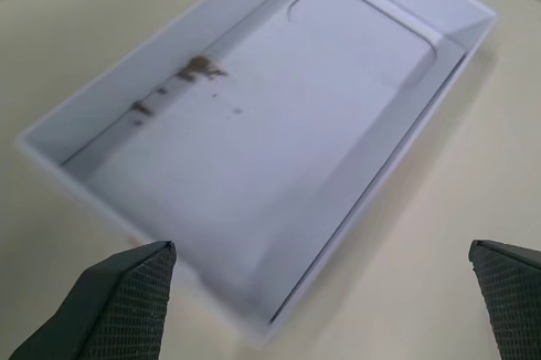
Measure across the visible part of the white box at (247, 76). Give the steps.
Physical size: about 12.7 cm
Edges: (175, 19), (382, 182)
Size in pixels = sqrt((382 - 175)^2 + (182 - 19)^2) = 263 px
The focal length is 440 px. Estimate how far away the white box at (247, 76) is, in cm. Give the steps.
Depth = focal length * physical size / size in pixels = 440 * 12.7 / 263 = 21.2 cm
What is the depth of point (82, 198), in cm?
15.8
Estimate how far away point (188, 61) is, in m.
0.21
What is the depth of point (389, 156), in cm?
20.9
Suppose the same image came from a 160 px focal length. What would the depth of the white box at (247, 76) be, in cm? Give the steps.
Depth = focal length * physical size / size in pixels = 160 * 12.7 / 263 = 7.7 cm
